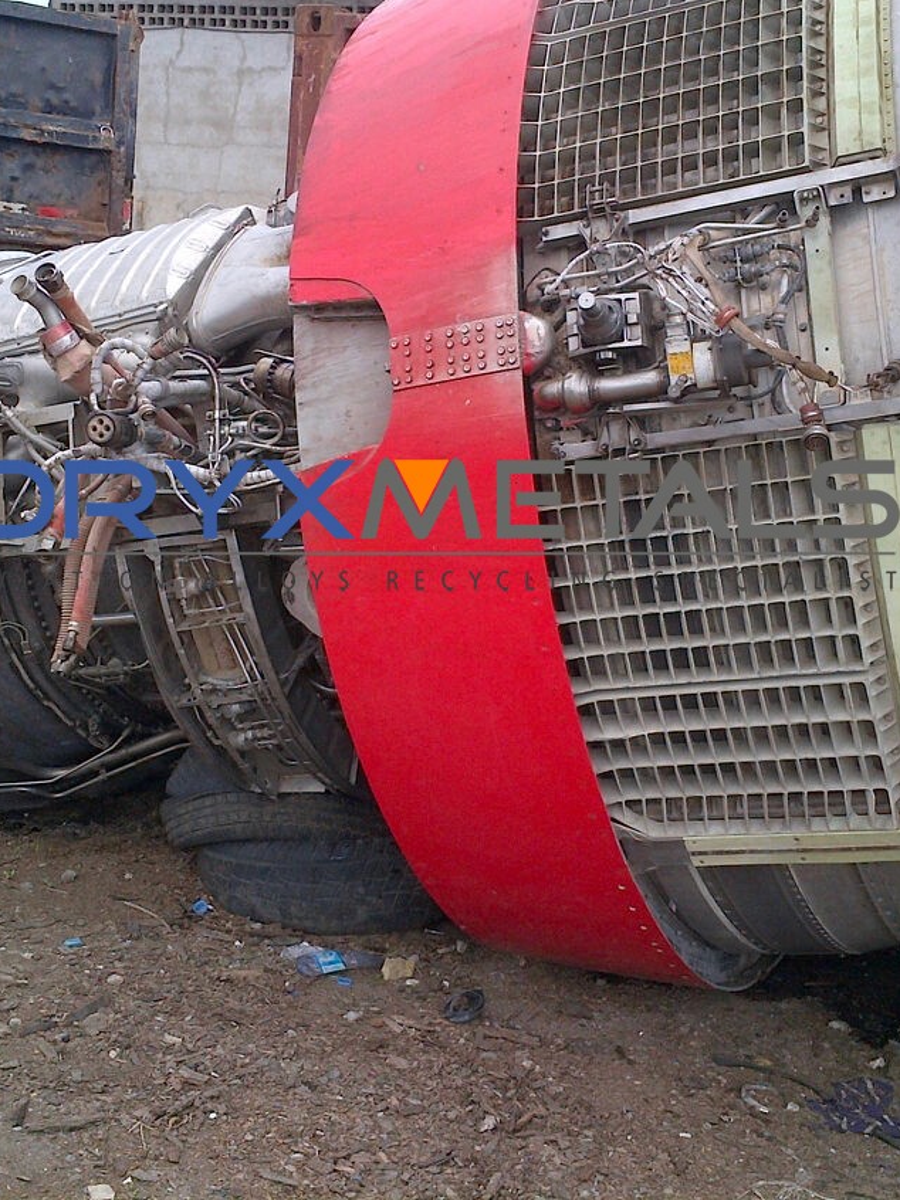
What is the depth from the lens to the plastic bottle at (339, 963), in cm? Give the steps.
Edge pixels: (284, 955), (381, 966)
Real size parallel to the image plane ~ 23.9 cm
Apparent size = sqrt((381 - 284)**2 + (966 - 955)**2) = 98 px
Focal length ~ 1400 px
Distance from the camera = focal length * real size / apparent size = 1400 * 23.9 / 98 = 341.4 cm
